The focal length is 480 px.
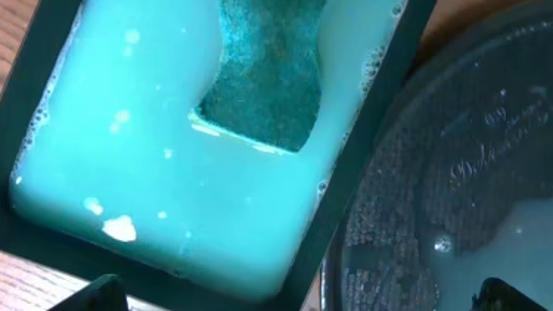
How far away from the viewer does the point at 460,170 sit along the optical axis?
0.999 feet

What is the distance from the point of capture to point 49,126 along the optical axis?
0.916ft

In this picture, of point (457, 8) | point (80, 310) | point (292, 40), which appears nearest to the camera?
point (80, 310)

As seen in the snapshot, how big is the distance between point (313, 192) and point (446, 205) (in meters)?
0.09

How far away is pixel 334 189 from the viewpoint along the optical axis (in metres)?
0.30

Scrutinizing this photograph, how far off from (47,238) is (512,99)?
0.29 m

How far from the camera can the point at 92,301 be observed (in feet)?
0.28

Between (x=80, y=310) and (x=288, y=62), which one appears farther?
(x=288, y=62)

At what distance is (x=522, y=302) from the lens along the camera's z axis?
0.259ft

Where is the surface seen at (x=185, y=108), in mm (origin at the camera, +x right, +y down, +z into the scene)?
(-54, -28, 285)

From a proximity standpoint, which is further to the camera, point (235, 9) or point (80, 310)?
point (235, 9)

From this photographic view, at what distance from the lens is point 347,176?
29.8cm

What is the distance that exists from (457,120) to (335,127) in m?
0.08

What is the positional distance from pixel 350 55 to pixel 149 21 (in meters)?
0.12

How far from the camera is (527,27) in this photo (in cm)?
29.2

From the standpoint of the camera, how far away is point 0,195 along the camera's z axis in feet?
0.89

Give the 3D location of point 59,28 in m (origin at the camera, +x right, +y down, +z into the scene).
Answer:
(-0.122, -0.072, 0.272)

